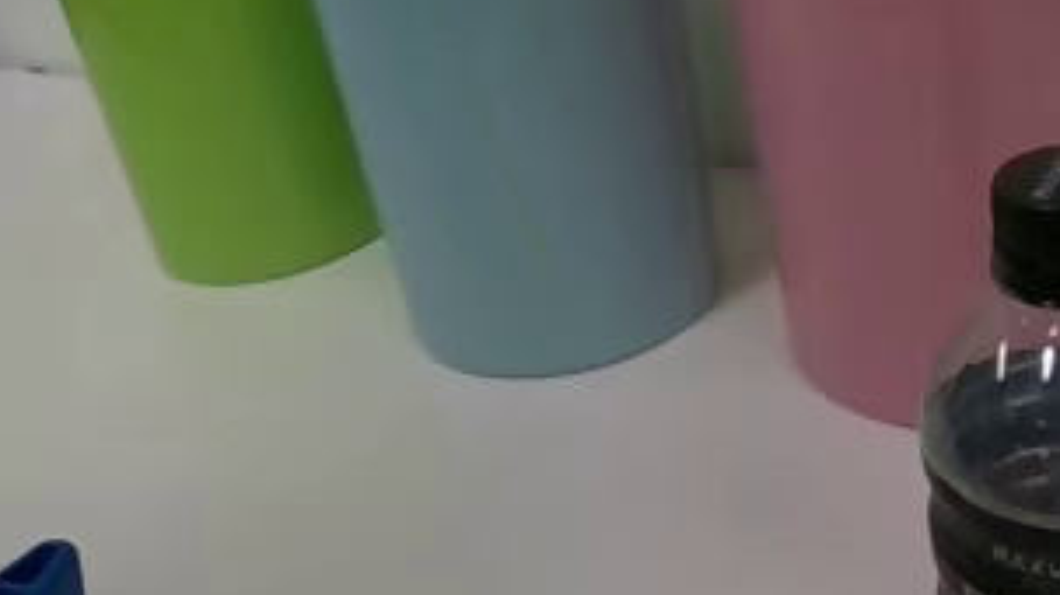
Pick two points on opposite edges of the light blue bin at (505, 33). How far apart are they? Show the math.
True size ~ 14.3 cm
Opposite edges: (354, 131), (683, 37)
Apparent size = sqrt((683 - 354)**2 + (131 - 37)**2) = 342 px
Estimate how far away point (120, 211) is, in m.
0.851
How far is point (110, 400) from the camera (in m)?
0.641
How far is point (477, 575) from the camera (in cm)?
48.1
